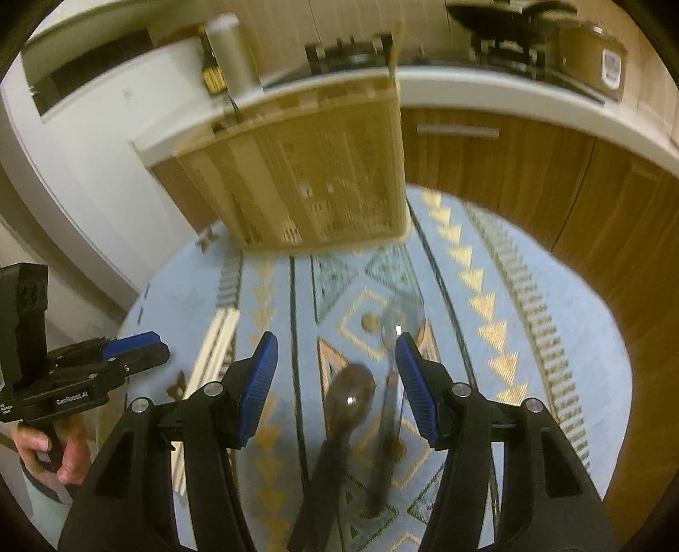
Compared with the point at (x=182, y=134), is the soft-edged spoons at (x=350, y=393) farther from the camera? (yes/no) no
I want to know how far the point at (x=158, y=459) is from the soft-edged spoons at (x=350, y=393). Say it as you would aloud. fifteen centimetres
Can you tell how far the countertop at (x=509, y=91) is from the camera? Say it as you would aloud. twenty-five centimetres
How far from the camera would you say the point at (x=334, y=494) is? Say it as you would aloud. fourteen centimetres
